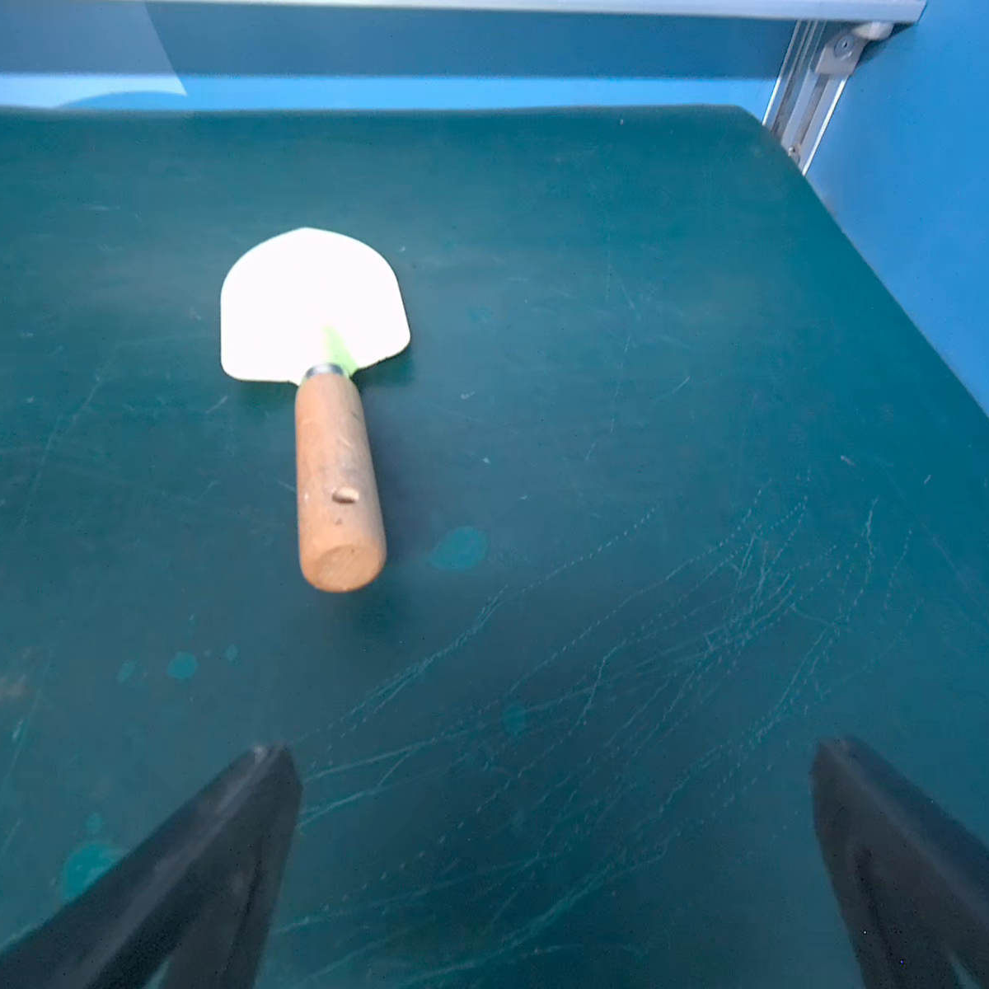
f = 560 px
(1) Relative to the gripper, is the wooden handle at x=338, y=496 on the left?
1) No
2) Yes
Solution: 2
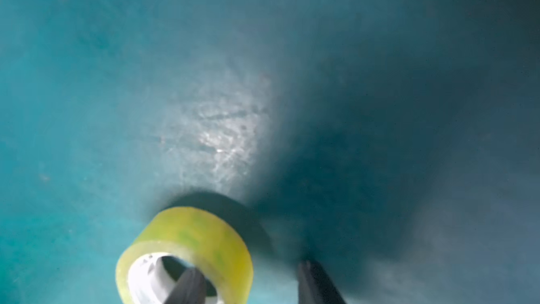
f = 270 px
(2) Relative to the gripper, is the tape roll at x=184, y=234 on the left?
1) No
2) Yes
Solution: 2
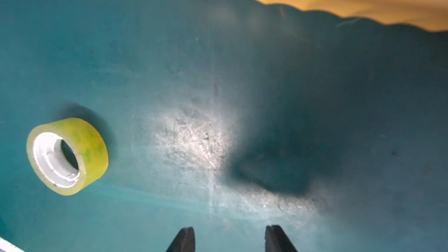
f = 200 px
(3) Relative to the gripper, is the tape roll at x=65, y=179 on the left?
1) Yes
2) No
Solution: 1
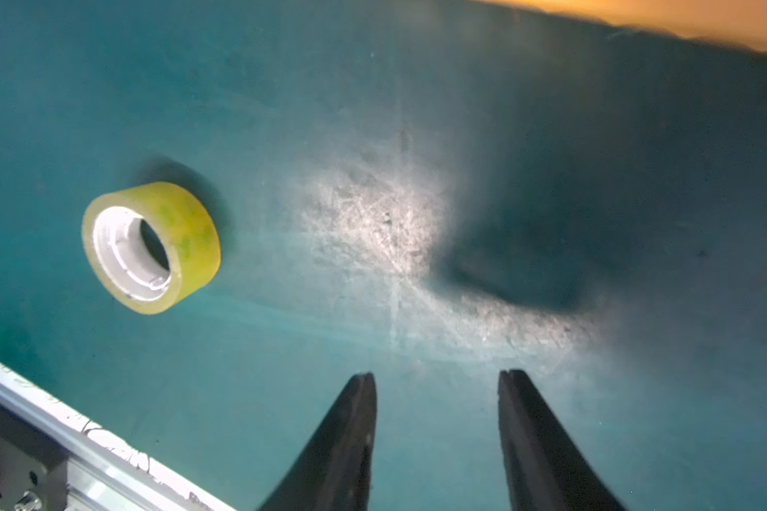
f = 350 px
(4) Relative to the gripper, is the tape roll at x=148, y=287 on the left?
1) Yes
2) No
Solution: 1
